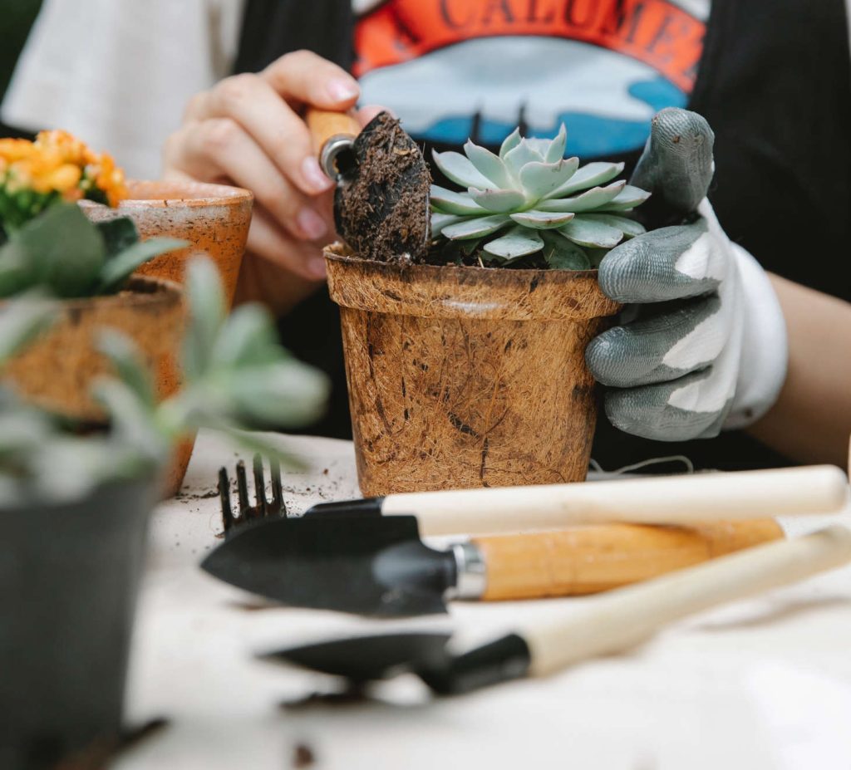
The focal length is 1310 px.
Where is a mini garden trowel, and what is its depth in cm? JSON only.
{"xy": [376, 185], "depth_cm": 50.0}
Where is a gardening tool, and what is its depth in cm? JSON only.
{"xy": [449, 571], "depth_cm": 42.4}
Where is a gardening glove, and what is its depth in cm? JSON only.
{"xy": [685, 305], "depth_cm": 52.2}
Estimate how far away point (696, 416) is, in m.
0.53
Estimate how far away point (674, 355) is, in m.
0.51
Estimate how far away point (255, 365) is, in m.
0.34
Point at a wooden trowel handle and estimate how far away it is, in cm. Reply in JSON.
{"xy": [606, 555], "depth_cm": 43.0}
